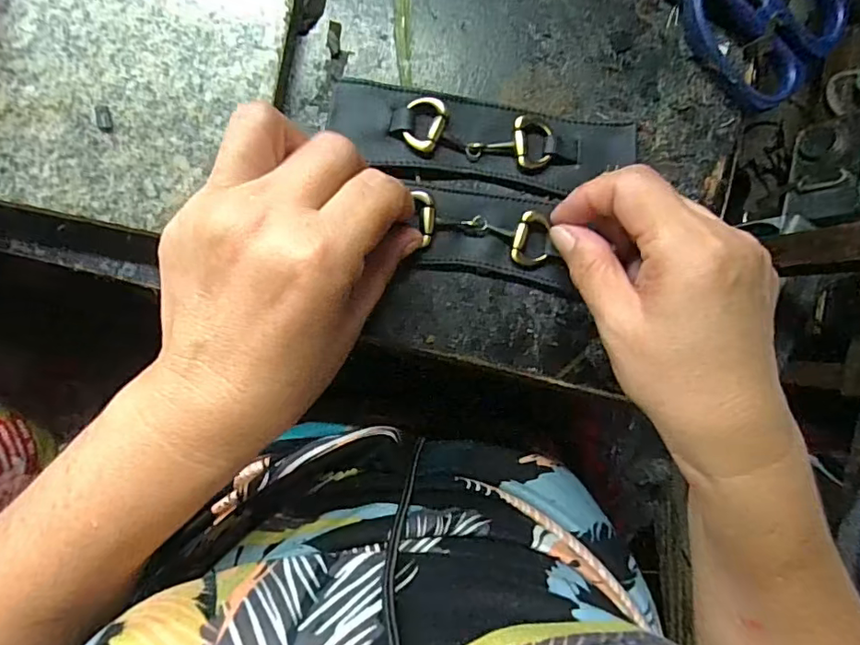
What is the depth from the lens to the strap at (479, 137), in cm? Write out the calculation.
Edge pixels: (327, 115), (632, 163)
Actual size parallel to the image plane ≈ 14.6 cm
Size in the image = √((632 - 327)² + (163 - 115)²) = 309 px
Focal length ≈ 530 px
Distance = focal length · actual size / size in the image = 530 · 14.6 / 309 = 25.0 cm
